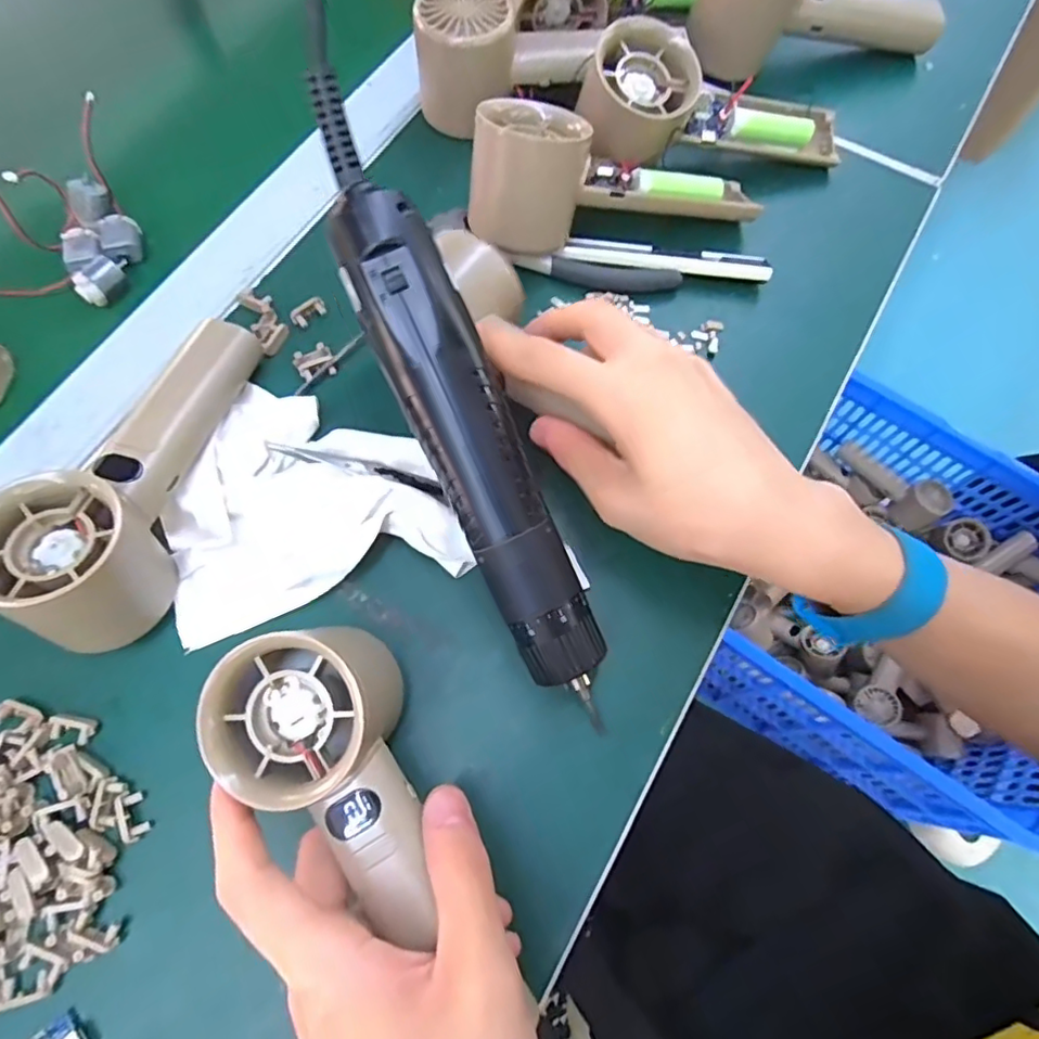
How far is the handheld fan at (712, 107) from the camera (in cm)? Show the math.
Edge pixels: (576, 69), (836, 146)
Physical size ≈ 15.3 cm
Size in the image = √((836 - 576)² + (146 - 69)²) = 271 px
Focal length ≈ 630 px
Distance from the camera = focal length · physical size / size in the image = 630 · 15.3 / 271 = 35.6 cm
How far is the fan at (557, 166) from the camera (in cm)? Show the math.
Edge pixels: (470, 186), (761, 206)
Physical size ≈ 15.4 cm
Size in the image = √((761 - 470)² + (206 - 186)²) = 292 px
Distance from the camera = focal length · physical size / size in the image = 630 · 15.4 / 292 = 33.2 cm
